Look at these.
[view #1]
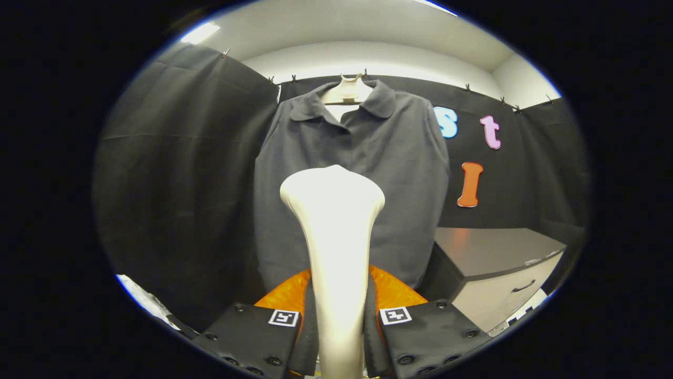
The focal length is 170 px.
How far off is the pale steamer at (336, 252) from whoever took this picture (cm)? 11.1
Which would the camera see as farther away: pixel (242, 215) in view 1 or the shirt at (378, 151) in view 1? pixel (242, 215) in view 1
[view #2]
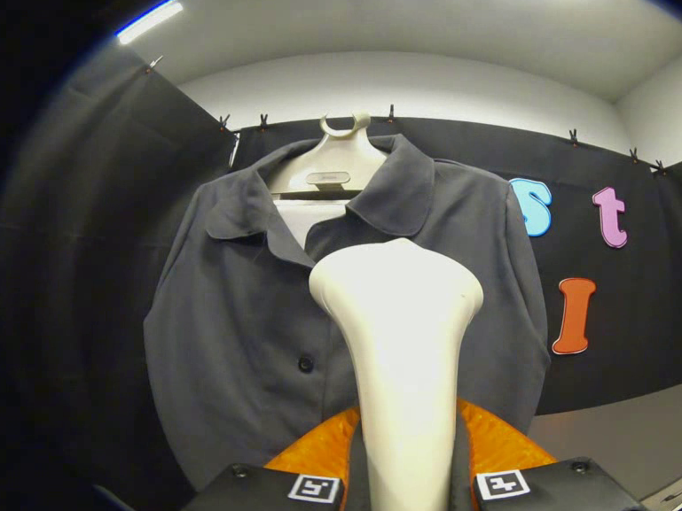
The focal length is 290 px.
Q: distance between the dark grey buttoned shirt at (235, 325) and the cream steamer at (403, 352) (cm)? 23.7
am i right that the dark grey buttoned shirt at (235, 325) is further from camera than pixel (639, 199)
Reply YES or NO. NO
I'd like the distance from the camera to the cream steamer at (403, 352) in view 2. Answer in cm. 11.0
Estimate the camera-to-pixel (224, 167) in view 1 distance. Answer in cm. 77.5
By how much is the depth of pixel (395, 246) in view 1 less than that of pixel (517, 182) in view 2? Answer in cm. 61.9
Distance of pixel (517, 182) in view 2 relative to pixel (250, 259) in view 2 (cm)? 107.2
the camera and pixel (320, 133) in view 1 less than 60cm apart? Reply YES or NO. YES
